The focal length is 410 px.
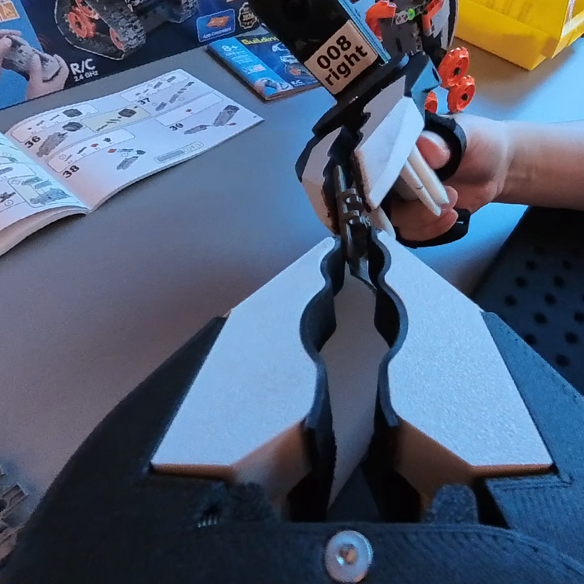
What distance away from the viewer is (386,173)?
14.9 cm

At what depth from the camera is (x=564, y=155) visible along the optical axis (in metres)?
0.263

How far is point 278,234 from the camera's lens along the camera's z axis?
0.332 metres

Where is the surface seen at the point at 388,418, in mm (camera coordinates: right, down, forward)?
(18, 23, 71)

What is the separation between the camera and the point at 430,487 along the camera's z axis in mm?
69

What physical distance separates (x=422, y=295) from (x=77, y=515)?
0.252 ft

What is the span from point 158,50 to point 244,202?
0.241m

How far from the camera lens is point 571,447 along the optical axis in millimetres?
60

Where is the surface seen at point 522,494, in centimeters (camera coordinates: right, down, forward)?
(3.5, 3.0, 5.6)

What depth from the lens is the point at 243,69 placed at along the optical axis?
0.456m

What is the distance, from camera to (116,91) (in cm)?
43.6

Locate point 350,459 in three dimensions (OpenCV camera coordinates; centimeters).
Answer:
(3.8, 9.6, 23.5)

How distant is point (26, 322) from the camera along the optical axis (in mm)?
290

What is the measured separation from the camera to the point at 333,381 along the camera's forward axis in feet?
0.860
